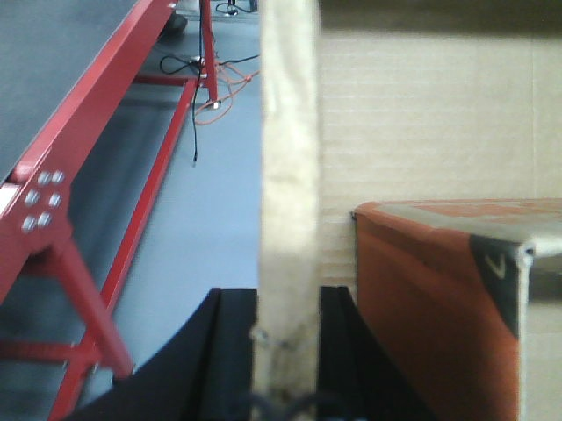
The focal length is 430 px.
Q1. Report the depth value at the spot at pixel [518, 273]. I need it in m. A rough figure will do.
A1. 0.12

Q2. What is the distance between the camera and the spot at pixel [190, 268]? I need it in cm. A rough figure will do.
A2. 119

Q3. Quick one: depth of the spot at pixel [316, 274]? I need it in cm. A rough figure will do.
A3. 8

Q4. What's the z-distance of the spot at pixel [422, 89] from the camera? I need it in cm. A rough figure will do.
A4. 26

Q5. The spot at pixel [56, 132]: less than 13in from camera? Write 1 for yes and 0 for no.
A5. 0

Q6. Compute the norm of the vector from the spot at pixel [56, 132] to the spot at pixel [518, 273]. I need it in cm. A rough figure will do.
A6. 73

